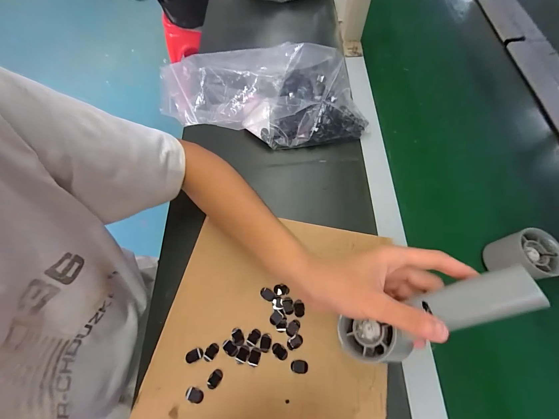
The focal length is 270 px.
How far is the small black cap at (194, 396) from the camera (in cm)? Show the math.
Edges: (185, 395), (204, 395)
Physical size ≈ 2.1 cm
Size in the image = 204 − 185 = 19 px
Distance from the camera = focal length × physical size ÷ size in the image = 270 × 2.1 ÷ 19 = 29.8 cm
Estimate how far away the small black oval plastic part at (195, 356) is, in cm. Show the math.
Edges: (185, 360), (203, 351)
Physical size ≈ 2.3 cm
Size in the image = √((203 − 185)² + (360 − 351)²) = 20 px
Distance from the camera = focal length × physical size ÷ size in the image = 270 × 2.3 ÷ 20 = 31.1 cm
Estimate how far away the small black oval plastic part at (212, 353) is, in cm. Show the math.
Edges: (216, 343), (205, 360)
Physical size ≈ 2.4 cm
Size in the image = √((216 − 205)² + (360 − 343)²) = 20 px
Distance from the camera = focal length × physical size ÷ size in the image = 270 × 2.4 ÷ 20 = 32.4 cm
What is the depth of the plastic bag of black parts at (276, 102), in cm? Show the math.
Edges: (160, 110), (349, 85)
Physical size ≈ 31.0 cm
Size in the image = √((349 − 160)² + (110 − 85)²) = 191 px
Distance from the camera = focal length × physical size ÷ size in the image = 270 × 31.0 ÷ 191 = 43.8 cm
